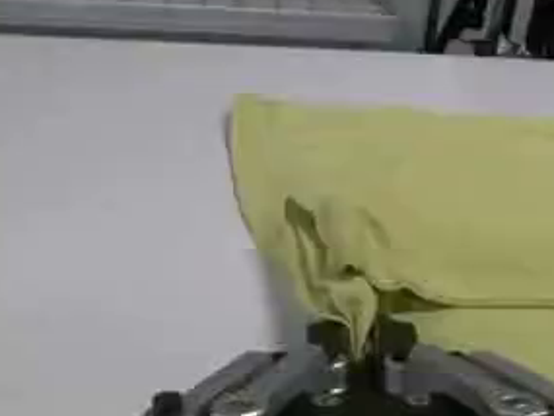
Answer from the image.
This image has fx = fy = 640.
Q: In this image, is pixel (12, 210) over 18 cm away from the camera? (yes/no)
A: Yes.
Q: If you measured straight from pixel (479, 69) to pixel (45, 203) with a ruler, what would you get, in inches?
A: 15
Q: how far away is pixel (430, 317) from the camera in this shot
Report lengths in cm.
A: 23
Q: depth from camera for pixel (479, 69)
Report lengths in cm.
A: 54
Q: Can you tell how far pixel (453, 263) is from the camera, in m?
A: 0.27
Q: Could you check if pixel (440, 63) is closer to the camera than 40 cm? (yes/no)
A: No.
